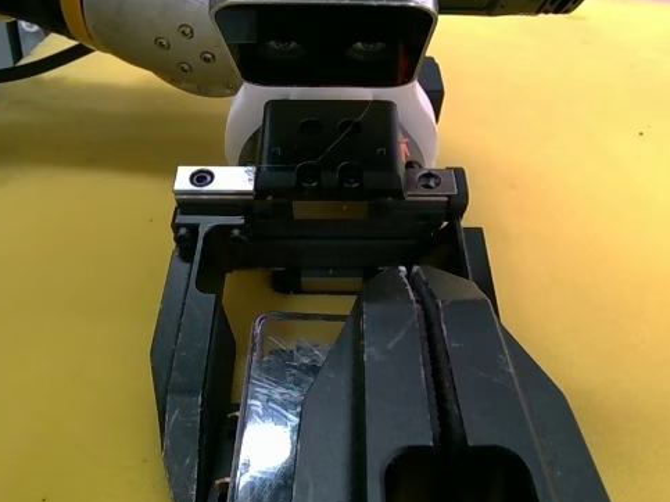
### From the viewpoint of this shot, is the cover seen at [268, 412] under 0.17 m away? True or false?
true

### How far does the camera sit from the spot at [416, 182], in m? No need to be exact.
around 0.14 m

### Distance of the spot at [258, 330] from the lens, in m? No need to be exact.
around 0.12 m

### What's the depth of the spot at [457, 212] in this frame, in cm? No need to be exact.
around 14 cm

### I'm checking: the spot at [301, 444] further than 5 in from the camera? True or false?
false

